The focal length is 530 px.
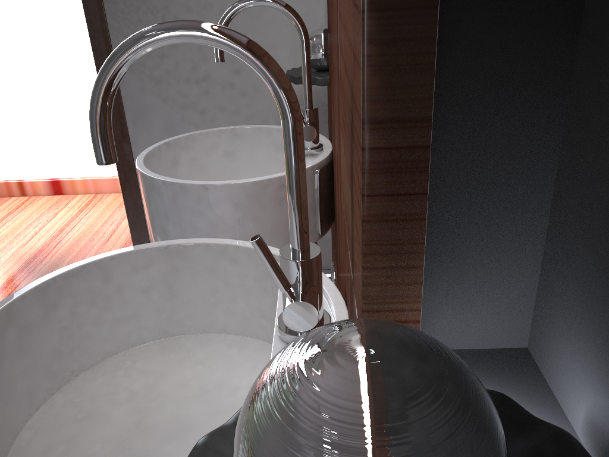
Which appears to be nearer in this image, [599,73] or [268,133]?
[599,73]

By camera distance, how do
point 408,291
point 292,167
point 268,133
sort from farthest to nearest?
1. point 268,133
2. point 292,167
3. point 408,291

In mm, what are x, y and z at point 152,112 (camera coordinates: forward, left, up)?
(1571, 453, 345)

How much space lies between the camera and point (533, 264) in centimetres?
34

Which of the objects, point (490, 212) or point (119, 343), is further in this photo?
point (119, 343)

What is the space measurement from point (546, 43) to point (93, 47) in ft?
4.83

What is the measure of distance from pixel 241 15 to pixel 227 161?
1.42ft

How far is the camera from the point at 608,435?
0.87 feet

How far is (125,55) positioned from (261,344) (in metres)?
0.47

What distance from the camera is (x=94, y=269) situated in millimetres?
701

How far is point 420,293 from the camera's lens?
348mm

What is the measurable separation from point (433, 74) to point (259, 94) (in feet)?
4.29

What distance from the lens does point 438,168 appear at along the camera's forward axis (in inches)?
12.4

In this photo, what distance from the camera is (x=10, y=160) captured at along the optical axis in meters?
3.32

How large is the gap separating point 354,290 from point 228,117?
4.00 feet

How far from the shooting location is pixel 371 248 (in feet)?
1.10

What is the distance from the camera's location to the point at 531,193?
0.32 meters

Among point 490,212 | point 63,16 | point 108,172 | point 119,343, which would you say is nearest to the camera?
point 490,212

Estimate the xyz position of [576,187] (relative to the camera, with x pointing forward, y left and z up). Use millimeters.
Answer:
(290, -150, 22)

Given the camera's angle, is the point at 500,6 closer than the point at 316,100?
Yes

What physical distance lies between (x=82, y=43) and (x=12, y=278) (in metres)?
1.41

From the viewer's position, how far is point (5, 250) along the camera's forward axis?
2.70m

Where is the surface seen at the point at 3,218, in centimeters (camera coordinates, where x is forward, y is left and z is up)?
(309, 176, 6)
